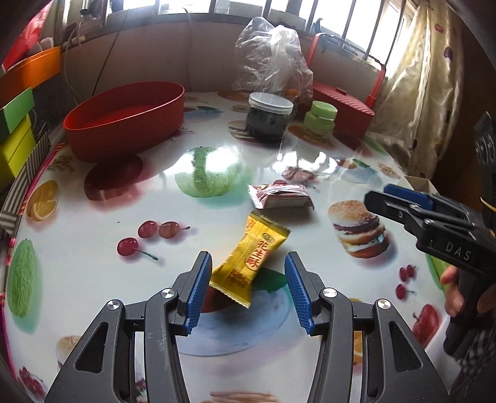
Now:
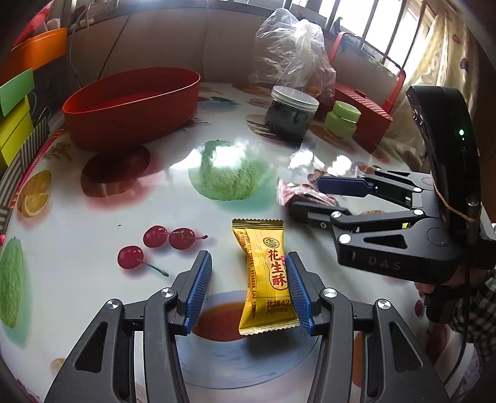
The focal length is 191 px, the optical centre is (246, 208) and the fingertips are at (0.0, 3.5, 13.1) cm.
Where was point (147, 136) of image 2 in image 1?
[139, 147]
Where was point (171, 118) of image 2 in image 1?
[160, 130]
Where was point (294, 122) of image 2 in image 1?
[271, 125]
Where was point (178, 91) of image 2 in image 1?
[165, 105]
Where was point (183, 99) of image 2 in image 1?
[169, 111]
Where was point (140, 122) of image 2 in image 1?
[133, 135]
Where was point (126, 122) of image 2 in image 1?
[121, 136]
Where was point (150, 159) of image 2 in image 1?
[142, 167]
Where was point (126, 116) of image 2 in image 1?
[120, 131]
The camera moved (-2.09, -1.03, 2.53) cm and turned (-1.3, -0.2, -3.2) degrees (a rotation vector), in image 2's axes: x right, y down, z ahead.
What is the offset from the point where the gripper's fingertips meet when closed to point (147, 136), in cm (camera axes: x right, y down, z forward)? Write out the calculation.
Same point in image 1: (139, 147)
Lens distortion: too large to triangulate
Estimated depth ≈ 18.5 cm
Right of the camera ≈ -11.3 cm
Down from the camera ≈ -8.1 cm
From the fingertips = (right, down, depth) − fingertips = (-11.3, -8.1, 18.5) − (0.0, 3.5, 13.1) = (-11.3, -11.6, 5.4) cm
Would closing now pinch that exact spot? no
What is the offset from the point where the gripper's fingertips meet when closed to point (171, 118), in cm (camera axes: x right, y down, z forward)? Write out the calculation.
Same point in image 1: (160, 130)
Lens distortion: too large to triangulate
Estimated depth ≈ 19.3 cm
Right of the camera ≈ -8.7 cm
Down from the camera ≈ -10.4 cm
From the fingertips = (right, down, depth) − fingertips = (-8.7, -10.4, 19.3) − (0.0, 3.5, 13.1) = (-8.7, -13.9, 6.2) cm
Would closing now pinch that exact spot? no
